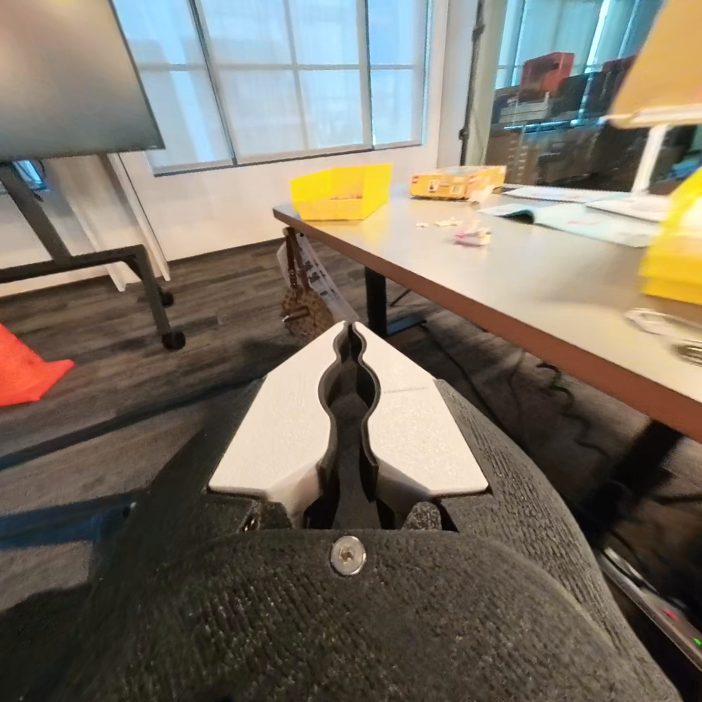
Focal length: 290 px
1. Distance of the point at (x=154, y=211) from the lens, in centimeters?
around 263.8 cm
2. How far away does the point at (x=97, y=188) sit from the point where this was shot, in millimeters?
around 2243 mm
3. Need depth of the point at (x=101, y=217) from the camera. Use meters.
around 2.326 m
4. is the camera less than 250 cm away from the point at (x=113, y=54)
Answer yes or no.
yes
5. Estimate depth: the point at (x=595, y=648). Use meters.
around 0.041 m
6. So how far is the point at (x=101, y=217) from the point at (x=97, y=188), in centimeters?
around 20.7 cm
